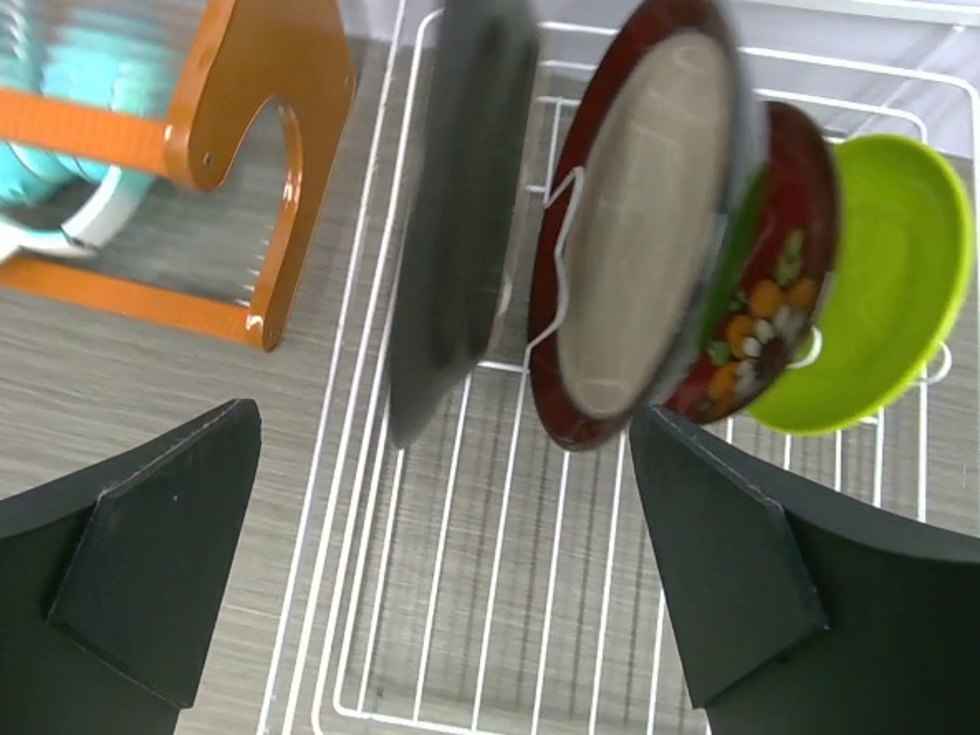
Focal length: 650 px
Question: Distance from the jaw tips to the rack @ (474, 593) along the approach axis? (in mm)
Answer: Looks like 40 mm.

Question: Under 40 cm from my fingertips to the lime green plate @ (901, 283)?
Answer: Yes

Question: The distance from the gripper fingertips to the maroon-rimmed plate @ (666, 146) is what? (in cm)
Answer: About 18.6 cm.

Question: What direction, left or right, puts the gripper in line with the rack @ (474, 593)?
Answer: Hmm, right.

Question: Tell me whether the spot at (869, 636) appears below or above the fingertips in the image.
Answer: The spot at (869, 636) appears below the fingertips in the image.

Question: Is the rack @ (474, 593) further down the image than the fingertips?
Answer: Yes.

